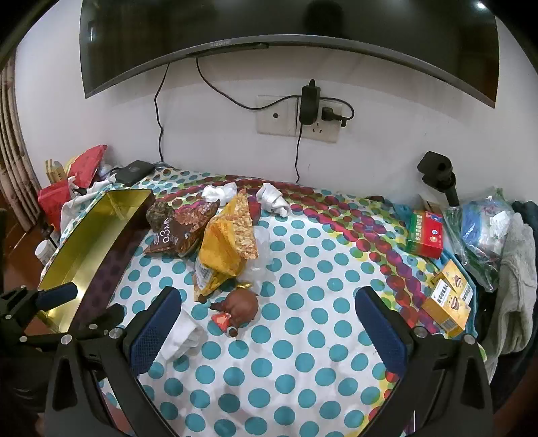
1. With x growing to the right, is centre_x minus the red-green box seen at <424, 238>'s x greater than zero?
No
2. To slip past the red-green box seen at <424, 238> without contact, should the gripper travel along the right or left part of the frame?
Left
